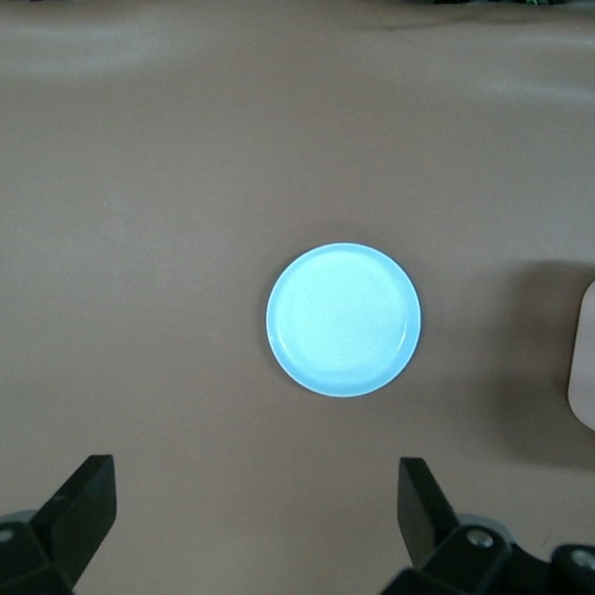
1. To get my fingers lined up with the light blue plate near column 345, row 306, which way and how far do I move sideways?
Approximately 8.2 cm to the right.
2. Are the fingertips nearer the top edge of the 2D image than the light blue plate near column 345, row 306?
No.
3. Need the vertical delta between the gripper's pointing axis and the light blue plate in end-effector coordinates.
I'd say 1.9 cm up.
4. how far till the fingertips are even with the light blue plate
43.2 cm in the pointing direction.
